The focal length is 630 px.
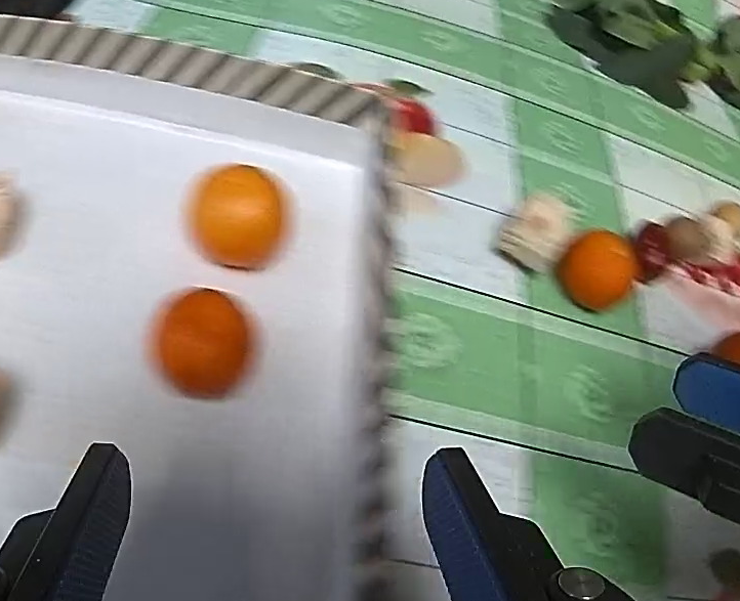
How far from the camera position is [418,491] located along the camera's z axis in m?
0.18

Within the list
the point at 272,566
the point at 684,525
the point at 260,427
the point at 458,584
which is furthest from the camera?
the point at 684,525

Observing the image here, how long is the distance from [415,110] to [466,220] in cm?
7.1

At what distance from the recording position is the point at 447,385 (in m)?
0.21

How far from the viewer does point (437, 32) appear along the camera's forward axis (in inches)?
13.72

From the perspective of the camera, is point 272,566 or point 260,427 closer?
point 272,566

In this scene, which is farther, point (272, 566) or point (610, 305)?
point (610, 305)

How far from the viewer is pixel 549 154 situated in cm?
30.4

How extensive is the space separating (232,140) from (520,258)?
0.12 meters

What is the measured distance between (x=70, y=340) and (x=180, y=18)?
20.4 cm

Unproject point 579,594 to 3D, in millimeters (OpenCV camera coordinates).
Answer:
(30, 39, 76)

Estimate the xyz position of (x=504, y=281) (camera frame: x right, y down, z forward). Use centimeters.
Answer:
(5.3, -0.8, 24.6)

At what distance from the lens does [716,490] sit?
0.395 ft

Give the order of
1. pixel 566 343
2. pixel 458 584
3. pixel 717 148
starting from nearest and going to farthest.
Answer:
1. pixel 458 584
2. pixel 566 343
3. pixel 717 148

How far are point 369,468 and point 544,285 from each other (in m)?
0.12

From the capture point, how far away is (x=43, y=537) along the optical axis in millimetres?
79

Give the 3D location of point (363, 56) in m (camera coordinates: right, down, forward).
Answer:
(-0.001, -0.127, 0.312)

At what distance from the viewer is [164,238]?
0.678 feet

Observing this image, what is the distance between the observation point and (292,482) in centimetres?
17.3

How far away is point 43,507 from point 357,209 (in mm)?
155

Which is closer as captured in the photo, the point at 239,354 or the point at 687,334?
the point at 239,354

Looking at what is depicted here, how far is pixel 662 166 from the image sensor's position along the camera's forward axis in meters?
0.33
